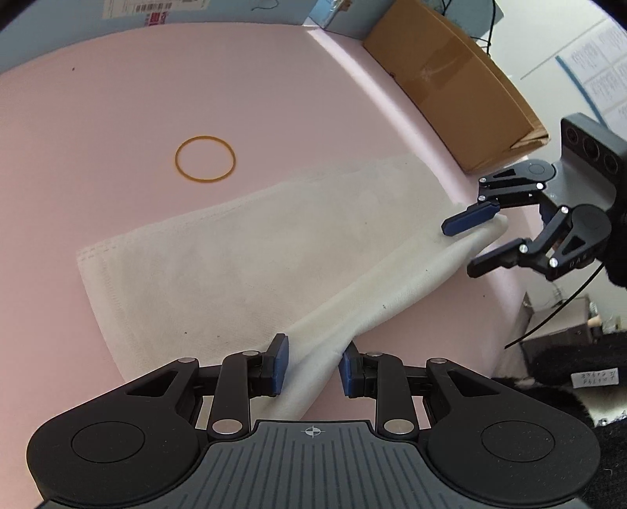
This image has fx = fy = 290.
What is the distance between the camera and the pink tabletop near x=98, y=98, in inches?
6.1 inches
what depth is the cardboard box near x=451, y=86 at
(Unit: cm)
33.3 centimeters
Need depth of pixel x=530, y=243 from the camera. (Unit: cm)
18.1 centimeters
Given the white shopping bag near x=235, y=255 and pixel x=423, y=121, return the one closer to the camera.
the white shopping bag near x=235, y=255
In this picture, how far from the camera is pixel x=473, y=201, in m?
0.376 meters
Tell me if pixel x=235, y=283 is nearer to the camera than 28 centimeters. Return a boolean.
true
